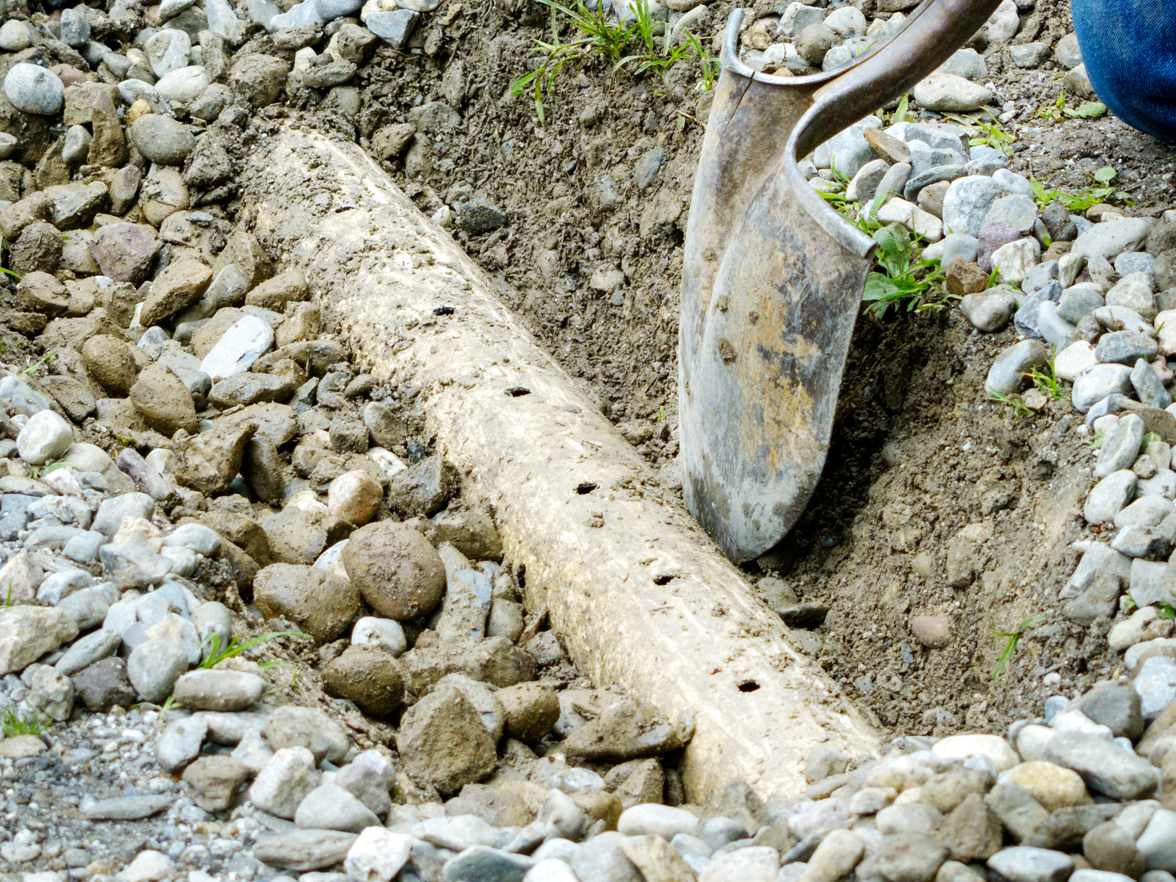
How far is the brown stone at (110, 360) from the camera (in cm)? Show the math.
Edge pixels: (110, 334), (111, 394)
True span ≈ 9.8 cm
Span in pixels = √((111 − 110)² + (394 − 334)²) = 60 px
Focal length ≈ 1640 px
Depth = focal length × true span ÷ span in pixels = 1640 × 9.8 ÷ 60 = 267.9 cm
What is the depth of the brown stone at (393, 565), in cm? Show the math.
Edge pixels: (345, 570), (445, 571)
True span ≈ 13.9 cm
Span in pixels = √((445 − 345)² + (571 − 570)²) = 100 px
Depth = focal length × true span ÷ span in pixels = 1640 × 13.9 ÷ 100 = 228.0 cm
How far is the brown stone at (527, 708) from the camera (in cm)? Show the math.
Edge pixels: (495, 698), (559, 698)
True span ≈ 8.0 cm
Span in pixels = 559 − 495 = 64 px
Depth = focal length × true span ÷ span in pixels = 1640 × 8.0 ÷ 64 = 205.0 cm
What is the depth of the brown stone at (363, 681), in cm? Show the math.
Edge pixels: (322, 682), (405, 682)
True span ≈ 10.5 cm
Span in pixels = 405 − 322 = 83 px
Depth = focal length × true span ÷ span in pixels = 1640 × 10.5 ÷ 83 = 207.5 cm
